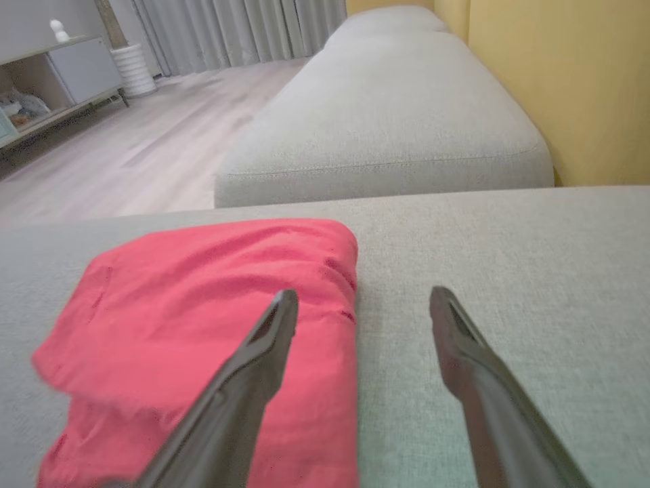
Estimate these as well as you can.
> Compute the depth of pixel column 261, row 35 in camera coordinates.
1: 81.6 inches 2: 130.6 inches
2
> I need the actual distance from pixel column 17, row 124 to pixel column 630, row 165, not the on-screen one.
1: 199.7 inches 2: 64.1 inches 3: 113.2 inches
3
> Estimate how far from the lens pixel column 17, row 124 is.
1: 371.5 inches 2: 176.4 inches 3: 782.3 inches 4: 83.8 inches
4
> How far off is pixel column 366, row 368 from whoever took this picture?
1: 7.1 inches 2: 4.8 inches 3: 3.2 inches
1
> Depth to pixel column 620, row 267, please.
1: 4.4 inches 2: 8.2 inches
2
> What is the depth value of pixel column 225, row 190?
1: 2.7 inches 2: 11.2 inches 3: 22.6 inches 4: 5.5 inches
3
